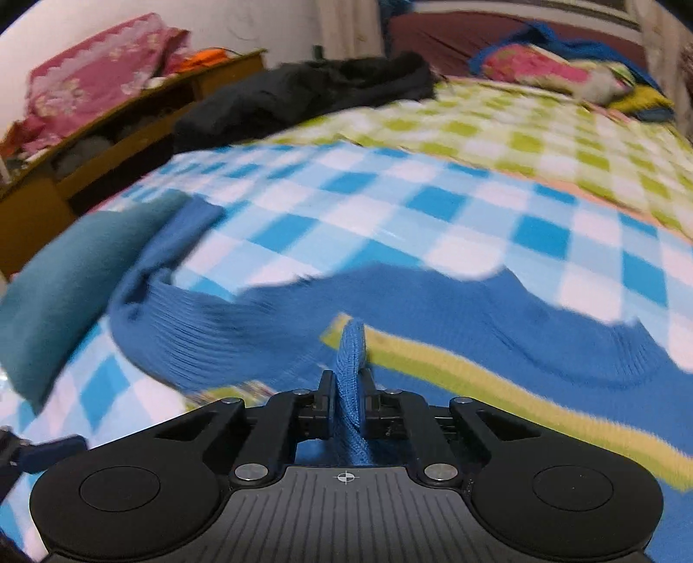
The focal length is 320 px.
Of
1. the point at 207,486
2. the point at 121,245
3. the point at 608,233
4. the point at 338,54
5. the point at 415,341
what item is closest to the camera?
the point at 207,486

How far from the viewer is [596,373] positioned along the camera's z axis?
0.483 feet

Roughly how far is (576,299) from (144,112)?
131.1 cm

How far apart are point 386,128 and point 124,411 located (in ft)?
1.759

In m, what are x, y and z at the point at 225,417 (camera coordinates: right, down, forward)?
(-0.032, 0.031, 0.077)

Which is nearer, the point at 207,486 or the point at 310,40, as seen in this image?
the point at 207,486

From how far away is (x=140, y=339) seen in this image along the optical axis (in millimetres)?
203

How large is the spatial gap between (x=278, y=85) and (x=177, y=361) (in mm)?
606

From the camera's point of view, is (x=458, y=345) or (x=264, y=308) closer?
(x=458, y=345)

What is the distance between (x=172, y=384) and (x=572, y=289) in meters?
0.292

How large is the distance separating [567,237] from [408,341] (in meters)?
0.195

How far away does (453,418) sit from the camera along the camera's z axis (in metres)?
0.084

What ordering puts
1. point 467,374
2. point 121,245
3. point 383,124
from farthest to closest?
point 383,124 > point 121,245 > point 467,374

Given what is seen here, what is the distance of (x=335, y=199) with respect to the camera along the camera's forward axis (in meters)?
0.336

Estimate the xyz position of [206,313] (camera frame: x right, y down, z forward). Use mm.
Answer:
(-98, 9, 209)

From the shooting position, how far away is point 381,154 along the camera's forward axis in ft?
1.354

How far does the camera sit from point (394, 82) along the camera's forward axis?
0.632m

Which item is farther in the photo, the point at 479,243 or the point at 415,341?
the point at 479,243

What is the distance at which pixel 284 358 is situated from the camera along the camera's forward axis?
0.616 feet

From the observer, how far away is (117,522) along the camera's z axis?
1.33 inches

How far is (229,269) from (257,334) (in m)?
0.111

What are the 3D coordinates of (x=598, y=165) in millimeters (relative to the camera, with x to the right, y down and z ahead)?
(364, -195, 331)

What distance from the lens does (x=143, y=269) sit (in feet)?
0.875
